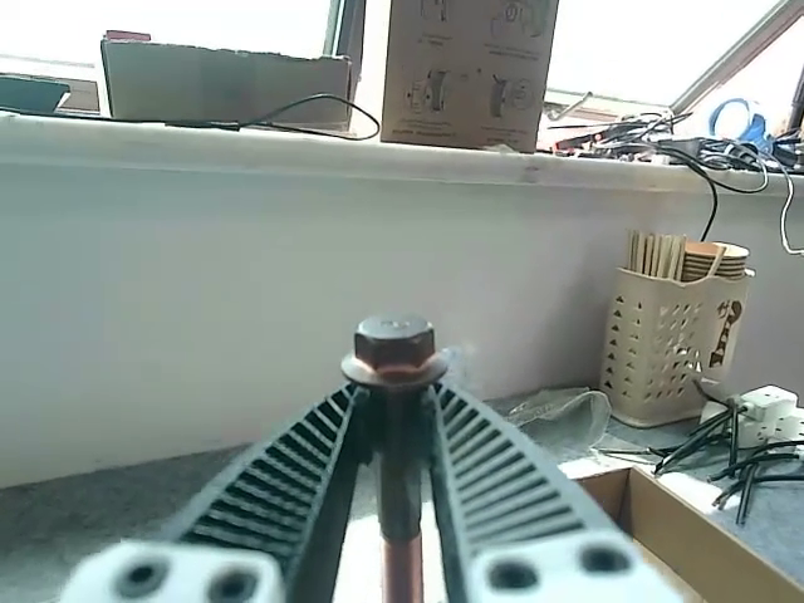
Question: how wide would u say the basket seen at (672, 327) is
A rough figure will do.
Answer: approximately 6 inches

